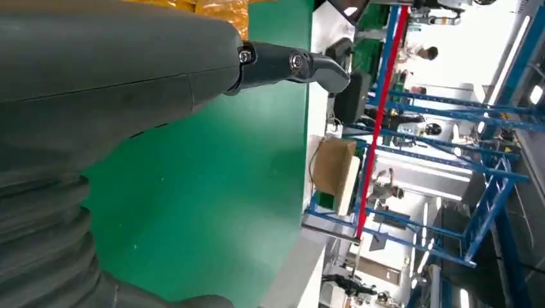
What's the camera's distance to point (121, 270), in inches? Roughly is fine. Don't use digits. Fourteen inches
